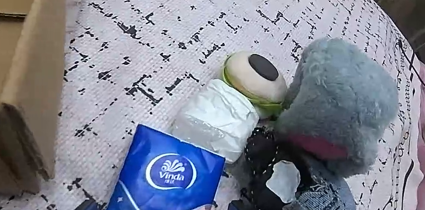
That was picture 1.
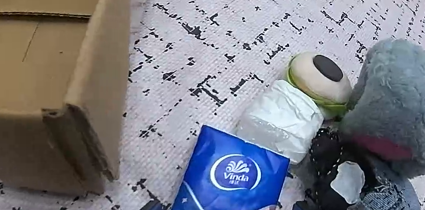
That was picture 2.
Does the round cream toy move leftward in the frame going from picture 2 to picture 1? yes
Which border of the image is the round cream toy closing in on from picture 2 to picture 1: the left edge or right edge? left edge
